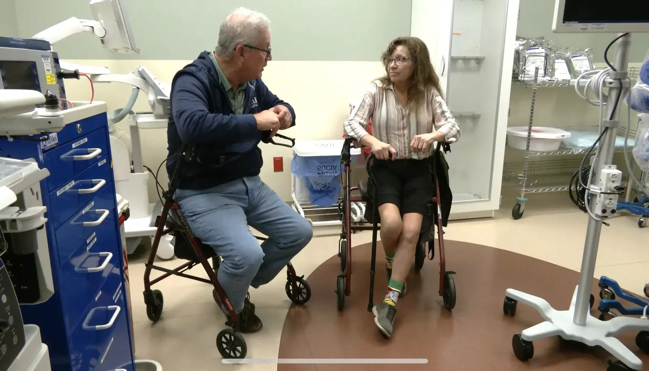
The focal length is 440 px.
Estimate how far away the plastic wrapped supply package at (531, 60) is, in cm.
320.3
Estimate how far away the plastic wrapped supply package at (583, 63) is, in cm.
342.0
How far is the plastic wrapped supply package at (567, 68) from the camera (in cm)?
332.6
